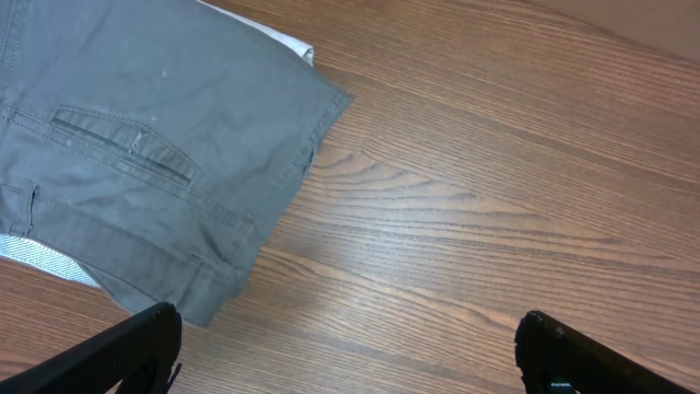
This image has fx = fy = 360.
i need the depth for the spot at pixel (574, 96) 436 mm
From the camera, how far is the spot at pixel (90, 285)? 346 mm
The spot at pixel (431, 45) vs the spot at pixel (269, 336), which is nearer the lens? the spot at pixel (269, 336)
Give me the depth of the spot at pixel (539, 176). 418 mm
What's the depth of the spot at pixel (465, 187) in this frame? 405 mm
